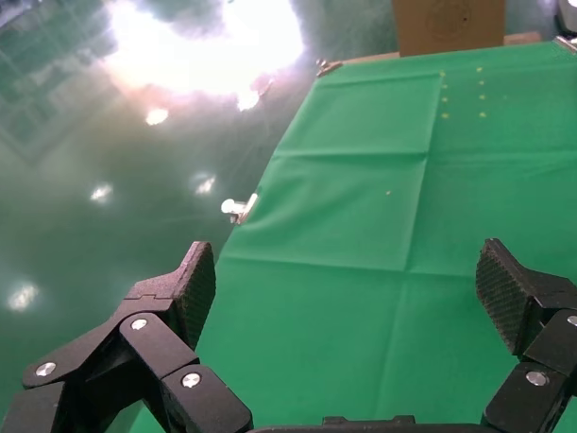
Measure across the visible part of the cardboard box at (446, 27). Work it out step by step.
True size ≈ 38.5 cm
Endpoints: (397, 27), (504, 27)
Size in pixels = 504 − 397 = 107 px
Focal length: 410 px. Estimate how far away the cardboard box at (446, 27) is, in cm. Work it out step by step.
Distance from the camera = focal length × true size ÷ size in pixels = 410 × 38.5 ÷ 107 = 147.5 cm
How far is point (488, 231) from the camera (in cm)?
63.0
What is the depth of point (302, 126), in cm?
89.8
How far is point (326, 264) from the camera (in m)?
0.654
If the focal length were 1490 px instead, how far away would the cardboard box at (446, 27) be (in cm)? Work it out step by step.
Distance from the camera = focal length × true size ÷ size in pixels = 1490 × 38.5 ÷ 107 = 536.1 cm
